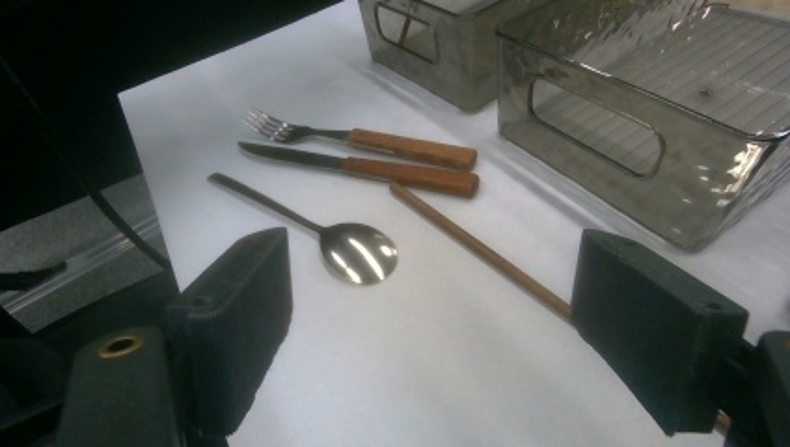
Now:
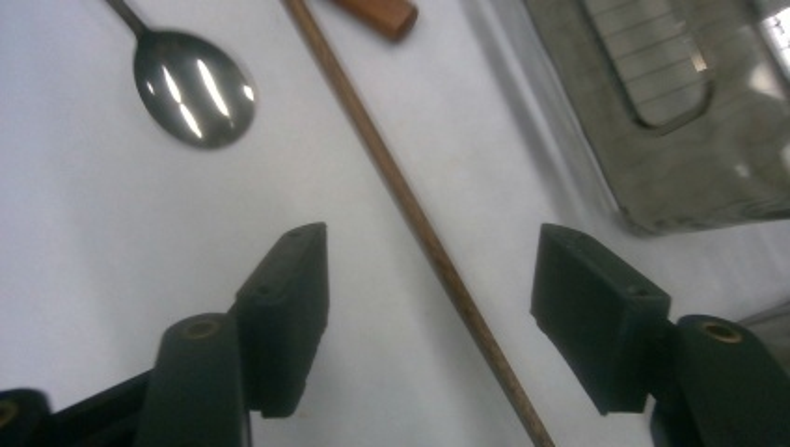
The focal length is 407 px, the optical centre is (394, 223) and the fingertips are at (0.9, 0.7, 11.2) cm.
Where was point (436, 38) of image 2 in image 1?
[494, 188]
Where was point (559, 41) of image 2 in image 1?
[571, 169]
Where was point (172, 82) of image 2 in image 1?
[339, 256]
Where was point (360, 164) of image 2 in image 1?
[476, 265]
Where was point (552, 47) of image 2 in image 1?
[568, 173]
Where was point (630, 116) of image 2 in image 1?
[630, 175]
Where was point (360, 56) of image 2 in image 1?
[453, 209]
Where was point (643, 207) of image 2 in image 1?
[684, 232]
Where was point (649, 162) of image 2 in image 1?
[660, 195]
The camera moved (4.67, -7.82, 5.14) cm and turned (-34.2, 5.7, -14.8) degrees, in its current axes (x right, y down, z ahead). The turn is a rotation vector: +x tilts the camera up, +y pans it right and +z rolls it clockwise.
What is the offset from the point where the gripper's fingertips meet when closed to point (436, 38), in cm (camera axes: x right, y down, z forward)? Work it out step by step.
In image 1: (494, 188)
Lens distortion: small
Corrected for the turn = (494, 188) rotated by (34.2, -5.7, 14.8) degrees = (514, -67)
Disparity in y = -67 - 38 = -105 px
Pixels from centre = -67 - 223 = -290 px
Depth = (focal length * move down - pixels from centre * move ahead) / disparity = (407 * (-7.82) - (-290) * 5.14) / (-105) = (-3182.74 - (-1490.6)) / (-105) = -1692.14 / (-105) = 16.1 cm
Right of the camera = (x - centre x) * depth / focal length = (436 - 394) * 16.1 / 407 = 1.7 cm
Down from the camera = (y - centre y) * depth / focal length = (38 - 223) * 16.1 / 407 = -7.3 cm
Offset = (right, down, depth) - fingertips = (1.7, -7.3, 16.1) - (0.9, 0.7, 11.2) = (0.8, -8.0, 4.9) cm
Between the fingers? no
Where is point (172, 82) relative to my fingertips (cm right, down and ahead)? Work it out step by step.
In image 1: (339, 256)
Lens distortion: small
Corrected for the turn = (339, 256) rotated by (34.2, -5.7, 14.8) degrees = (312, -33)
Disparity in x = 312 - 172 = 140 px
Pixels from centre = 312 - 394 = -82 px
Depth = (focal length * move right - pixels from centre * move ahead) / disparity = (407 * 4.67 - (-82) * 5.14) / 140 = (1900.69 - (-421.48)) / 140 = 2322.17 / 140 = 16.6 cm
Right of the camera ≈ -9.2 cm
Down from the camera ≈ -5.8 cm
Offset = (right, down, depth) - fingertips = (-9.2, -5.8, 16.6) - (0.9, 0.7, 11.2) = (-10.1, -6.5, 5.4) cm
Between the fingers? no
